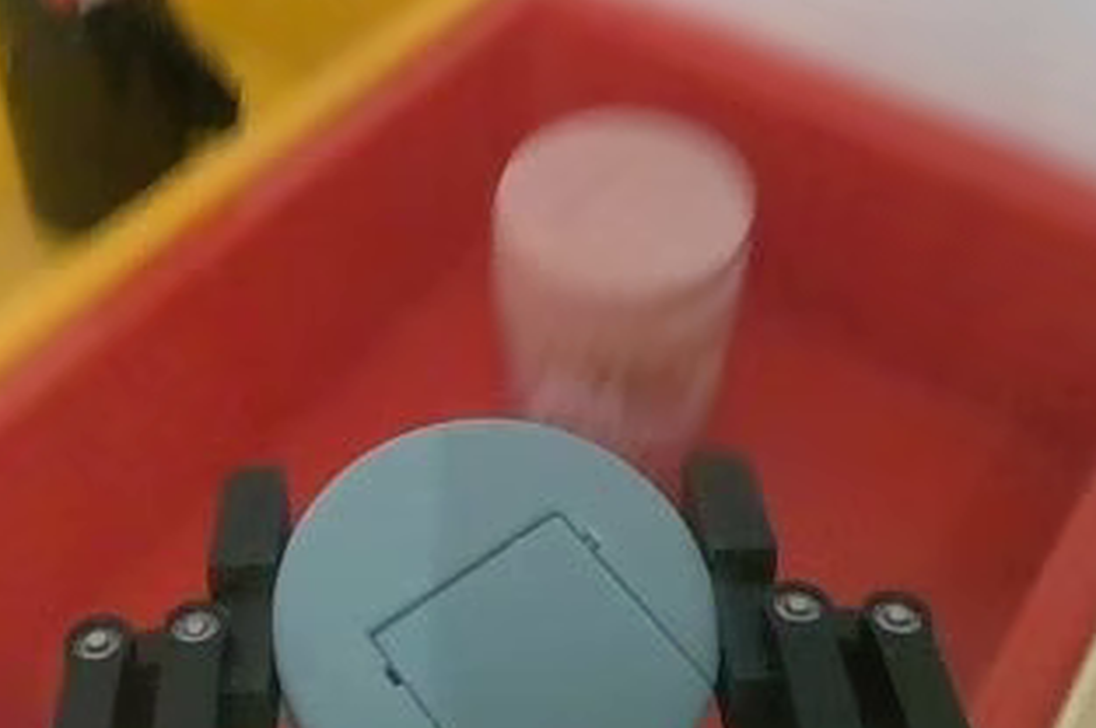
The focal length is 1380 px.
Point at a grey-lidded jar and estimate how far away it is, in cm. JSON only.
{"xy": [495, 617], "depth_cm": 14.2}
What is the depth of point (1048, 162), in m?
0.299
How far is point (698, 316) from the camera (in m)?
0.260
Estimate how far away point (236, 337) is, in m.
0.295
